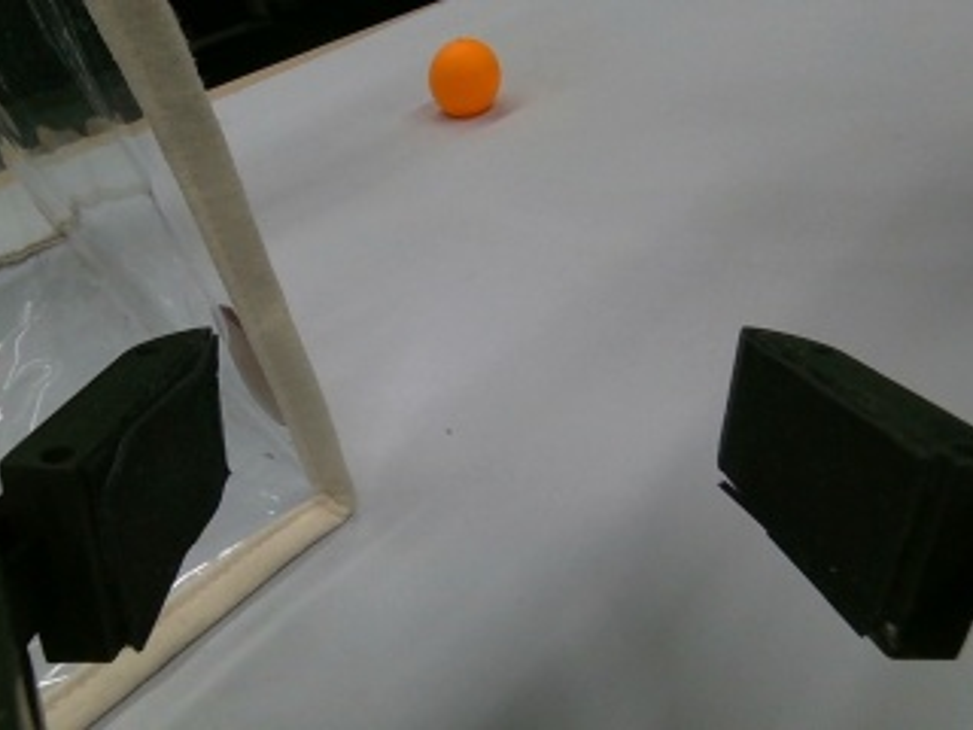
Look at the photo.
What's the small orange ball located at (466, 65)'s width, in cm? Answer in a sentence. The real width of the small orange ball located at (466, 65) is roughly 3.8 centimetres.
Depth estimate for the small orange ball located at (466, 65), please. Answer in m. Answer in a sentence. The depth of the small orange ball located at (466, 65) is 0.351 metres.
